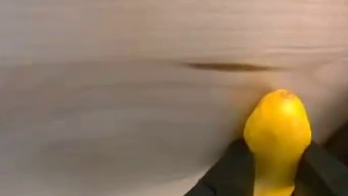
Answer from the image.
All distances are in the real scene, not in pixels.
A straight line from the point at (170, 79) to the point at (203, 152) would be 1.3 in long.
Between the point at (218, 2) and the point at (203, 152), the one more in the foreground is the point at (218, 2).
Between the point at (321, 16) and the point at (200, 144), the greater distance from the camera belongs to the point at (200, 144).
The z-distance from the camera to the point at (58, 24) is 2.6 in.
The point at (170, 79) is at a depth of 3.2 in.
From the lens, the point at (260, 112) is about 3.7 in away.
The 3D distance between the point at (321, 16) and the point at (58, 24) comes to 2.4 in.
